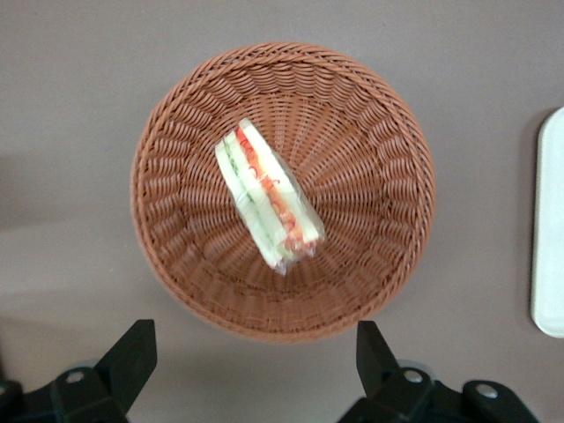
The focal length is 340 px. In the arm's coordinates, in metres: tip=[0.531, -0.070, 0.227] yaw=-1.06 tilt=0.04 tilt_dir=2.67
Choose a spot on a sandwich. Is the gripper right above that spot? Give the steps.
Sandwich: at (265, 207)
Where the gripper would land: (271, 261)
Offset right in the image ≈ -0.005 m
Offset up in the image ≈ 0.037 m
Image right, in the arm's axes = (cos(yaw), sin(yaw)) = (cos(-1.06), sin(-1.06)) = (0.489, -0.872)
Image up, in the arm's axes = (-sin(yaw), cos(yaw)) = (0.872, 0.489)
Move = offset right * image right + offset up * image up = -0.005 * (0.489, -0.872) + 0.037 * (0.872, 0.489) = (0.030, 0.022) m
Target = tip + move = (0.531, -0.070) + (0.030, 0.022) = (0.561, -0.048) m
Distance to move = sqrt(0.030^2 + 0.022^2) = 0.037 m
Lined up (within 0.02 m)? 0.037 >= 0.02, so no
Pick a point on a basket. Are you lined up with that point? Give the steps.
Basket: at (380, 263)
Where the gripper would land: (271, 261)
Offset right in the image ≈ 0.107 m
Offset up in the image ≈ -0.037 m
Image right, in the arm's axes = (cos(yaw), sin(yaw)) = (cos(-1.06), sin(-1.06)) = (0.489, -0.872)
Image up, in the arm's axes = (-sin(yaw), cos(yaw)) = (0.872, 0.489)
Move = offset right * image right + offset up * image up = 0.107 * (0.489, -0.872) + (-0.037) * (0.872, 0.489) = (0.020, -0.111) m
Target = tip + move = (0.531, -0.070) + (0.020, -0.111) = (0.551, -0.181) m
Distance to move = sqrt(0.020^2 + (-0.111)^2) = 0.113 m
Lined up (within 0.02 m)? 0.113 >= 0.02, so no
